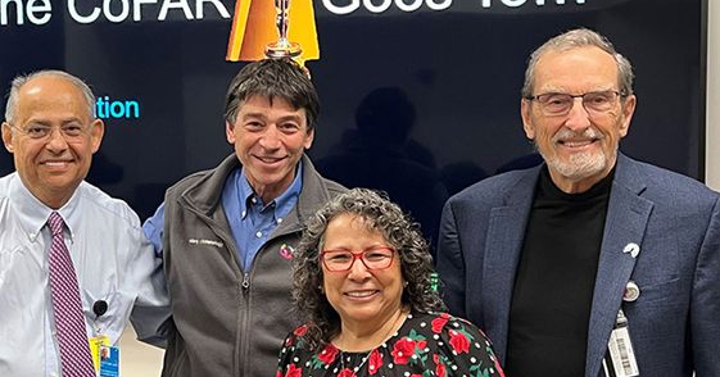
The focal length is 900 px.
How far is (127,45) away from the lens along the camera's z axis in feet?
9.80

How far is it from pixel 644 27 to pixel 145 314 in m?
1.78

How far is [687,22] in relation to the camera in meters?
2.86

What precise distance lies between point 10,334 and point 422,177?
1.44 m

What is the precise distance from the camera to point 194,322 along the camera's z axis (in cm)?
209

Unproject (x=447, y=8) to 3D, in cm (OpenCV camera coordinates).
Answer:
(28, -58, 292)

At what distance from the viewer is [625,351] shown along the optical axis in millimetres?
1791

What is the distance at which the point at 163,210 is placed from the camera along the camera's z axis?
89.2 inches

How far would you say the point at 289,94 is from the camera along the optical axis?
2.07m

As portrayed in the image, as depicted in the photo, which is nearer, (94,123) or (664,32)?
(94,123)

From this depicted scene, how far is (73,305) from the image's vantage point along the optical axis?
6.78 feet

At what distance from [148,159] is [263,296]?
3.78 ft

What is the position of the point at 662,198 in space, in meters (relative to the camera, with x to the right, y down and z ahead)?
(0.61, 0.02, 1.86)

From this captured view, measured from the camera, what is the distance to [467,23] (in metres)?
2.92

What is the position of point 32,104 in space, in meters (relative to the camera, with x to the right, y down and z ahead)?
(-0.75, -0.19, 2.02)

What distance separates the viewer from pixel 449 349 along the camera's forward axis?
1.79 meters

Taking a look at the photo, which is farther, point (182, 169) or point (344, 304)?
point (182, 169)

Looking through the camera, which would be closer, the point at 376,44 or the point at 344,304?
the point at 344,304

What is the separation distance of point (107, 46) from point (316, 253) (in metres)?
1.47

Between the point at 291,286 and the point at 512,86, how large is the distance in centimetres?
126

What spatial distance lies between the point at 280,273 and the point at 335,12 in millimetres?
1186
